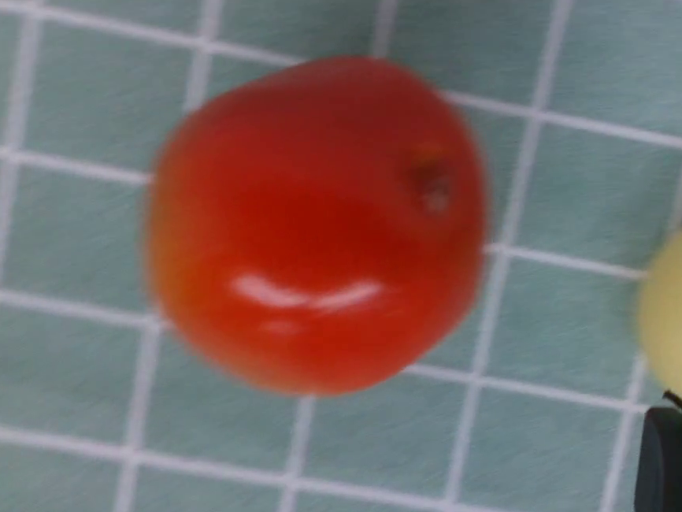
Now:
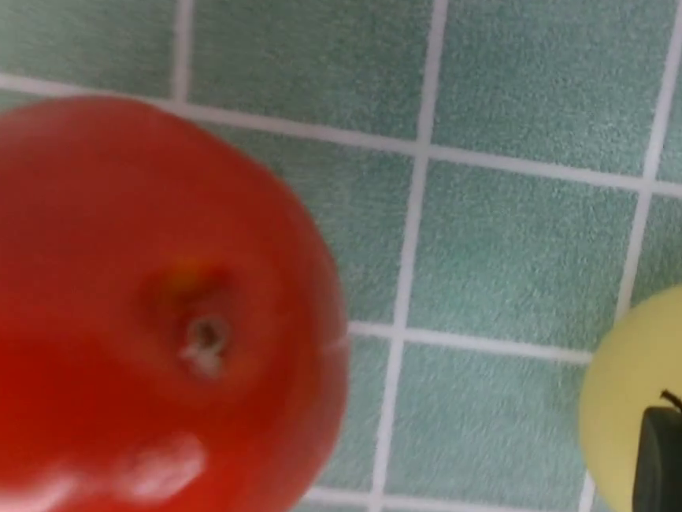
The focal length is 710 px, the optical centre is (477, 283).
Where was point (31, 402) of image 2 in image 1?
[350, 213]
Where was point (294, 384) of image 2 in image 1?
[472, 235]
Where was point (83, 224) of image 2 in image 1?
[373, 123]
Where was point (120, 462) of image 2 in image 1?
[390, 254]
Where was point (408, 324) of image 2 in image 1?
[513, 243]
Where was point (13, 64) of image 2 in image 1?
[267, 43]
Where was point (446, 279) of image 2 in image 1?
[548, 207]
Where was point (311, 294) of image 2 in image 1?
[481, 185]
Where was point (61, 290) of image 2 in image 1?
[364, 156]
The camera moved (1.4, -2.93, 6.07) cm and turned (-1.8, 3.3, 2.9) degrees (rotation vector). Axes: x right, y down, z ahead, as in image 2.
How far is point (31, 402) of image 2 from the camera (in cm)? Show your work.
Same point in image 1: (350, 213)
Lens distortion: small
Without the rotation = (350, 213) rotated by (1.8, -3.3, -2.9) degrees = (303, 197)
Disparity in x = 303 - 31 = 272 px
Pixels from centre = 303 - 477 = -174 px
Depth = (focal length * move right - pixels from centre * move ahead) / disparity = (710 * 1.4 - (-174) * 6.07) / 272 = (994 - (-1056.18)) / 272 = 2050.18 / 272 = 7.5 cm
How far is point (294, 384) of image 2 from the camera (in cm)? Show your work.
Same point in image 1: (472, 235)
Lens distortion: small
Without the rotation = (472, 235) rotated by (1.8, -3.3, -2.9) degrees = (428, 214)
Disparity in y = 214 - 384 = -170 px
Pixels from centre = 214 - 283 = -69 px
Depth = (focal length * move down - pixels from centre * move ahead) / disparity = (710 * (-2.93) - (-69) * 6.07) / (-170) = (-2080.3 - (-418.83)) / (-170) = -1661.47 / (-170) = 9.8 cm
